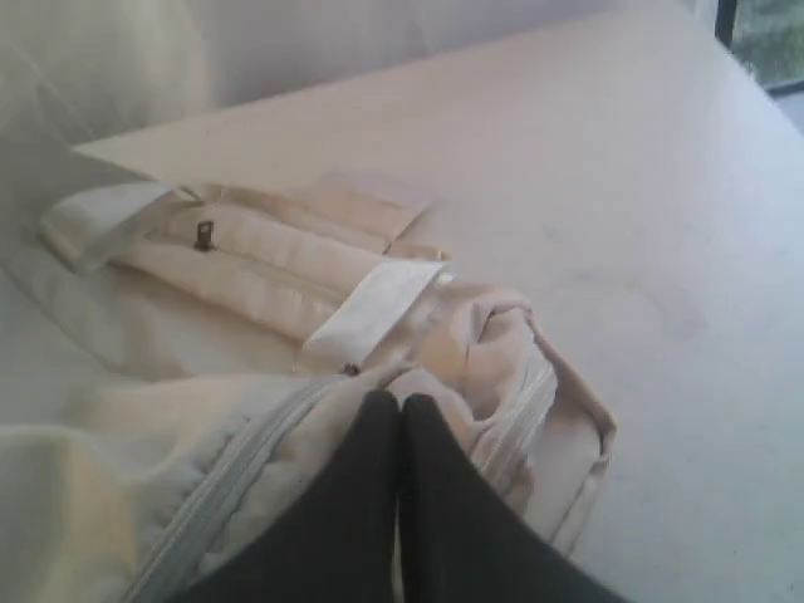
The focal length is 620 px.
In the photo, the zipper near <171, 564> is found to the left of the gripper.
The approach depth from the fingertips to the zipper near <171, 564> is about 4.2 centimetres.
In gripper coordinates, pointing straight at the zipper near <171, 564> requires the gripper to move down.
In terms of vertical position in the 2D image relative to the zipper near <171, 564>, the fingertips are further up.
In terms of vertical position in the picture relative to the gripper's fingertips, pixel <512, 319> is further up.
